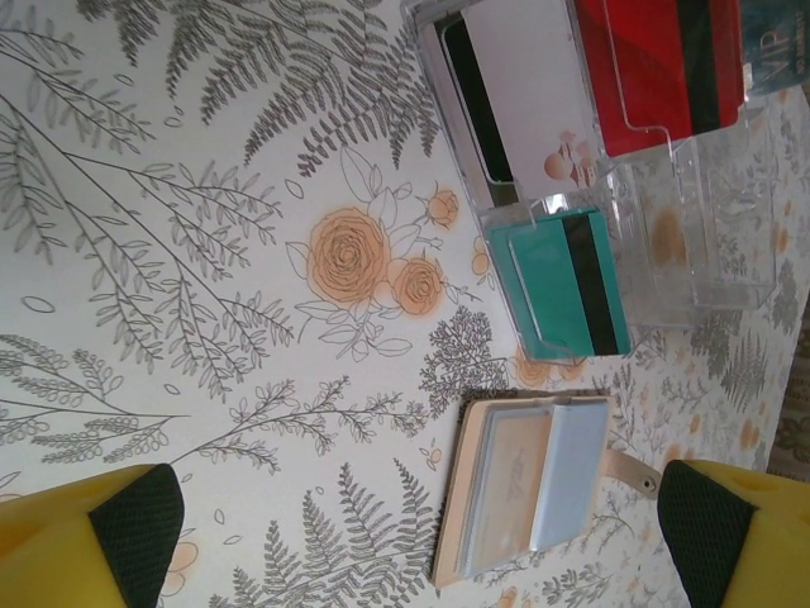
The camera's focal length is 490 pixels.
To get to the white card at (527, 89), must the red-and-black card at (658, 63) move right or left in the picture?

left

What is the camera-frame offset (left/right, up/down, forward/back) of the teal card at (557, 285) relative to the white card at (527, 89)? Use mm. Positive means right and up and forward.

(27, -80, 49)

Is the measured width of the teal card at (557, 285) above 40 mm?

Yes.

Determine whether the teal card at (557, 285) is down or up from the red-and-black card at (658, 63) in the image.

down

